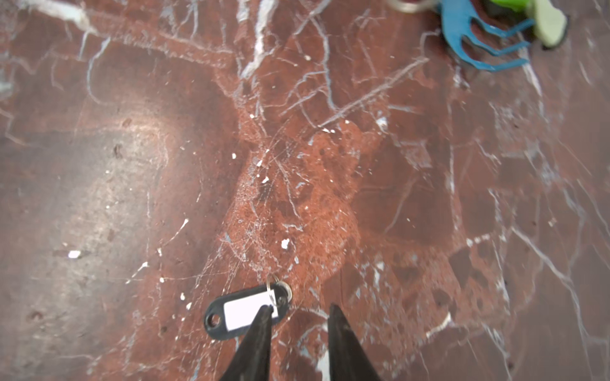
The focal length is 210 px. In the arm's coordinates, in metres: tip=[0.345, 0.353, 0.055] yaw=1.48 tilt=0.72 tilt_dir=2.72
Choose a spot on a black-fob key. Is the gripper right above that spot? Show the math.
Black-fob key: at (246, 312)
Where the gripper would land: (275, 292)
Gap right in the image ~ -0.018 m
Gap up in the image ~ -0.010 m
Image right, in the arm's axes = (cos(yaw), sin(yaw)) = (cos(1.48), sin(1.48)) = (0.091, 0.996)
Image up, in the arm's axes = (-sin(yaw), cos(yaw)) = (-0.996, 0.091)
Move = gap right * image right + gap up * image up = -0.018 * (0.091, 0.996) + (-0.010) * (-0.996, 0.091) = (0.008, -0.019) m
Goal = tip + move = (0.345, 0.353) + (0.008, -0.019) = (0.353, 0.334) m
Length of the move = sqrt(0.008**2 + (-0.019)**2) = 0.021 m
Lined up (within 0.02 m)? 0.021 >= 0.02, so no
